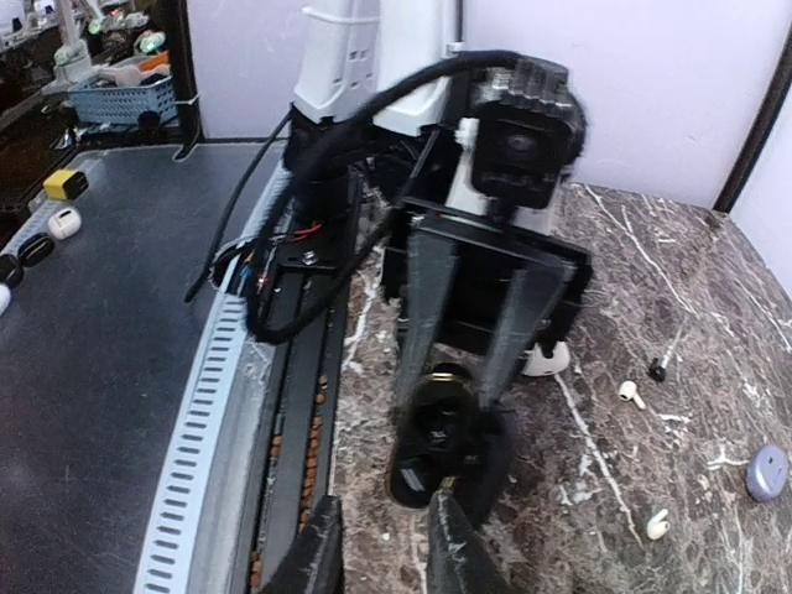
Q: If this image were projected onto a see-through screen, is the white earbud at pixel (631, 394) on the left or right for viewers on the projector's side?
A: right
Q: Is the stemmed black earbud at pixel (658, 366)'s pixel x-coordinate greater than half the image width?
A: yes
